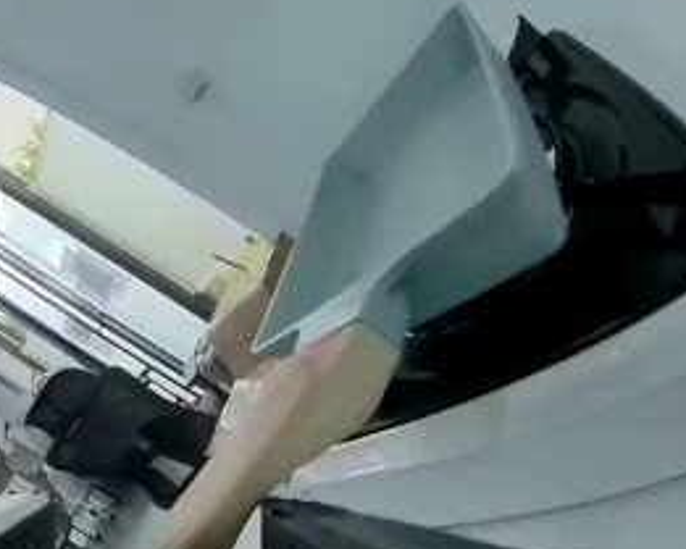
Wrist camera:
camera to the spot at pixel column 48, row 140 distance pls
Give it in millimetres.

1737 millimetres, roughly.

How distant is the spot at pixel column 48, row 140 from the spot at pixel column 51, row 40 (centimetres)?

About 87.6 centimetres apart.

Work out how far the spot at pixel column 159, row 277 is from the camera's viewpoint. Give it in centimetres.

About 228.5 centimetres.

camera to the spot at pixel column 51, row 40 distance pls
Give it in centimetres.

The depth is 108.6 centimetres.

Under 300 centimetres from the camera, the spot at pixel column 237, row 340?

yes

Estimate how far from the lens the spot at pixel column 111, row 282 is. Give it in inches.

Approximately 95.8 inches.

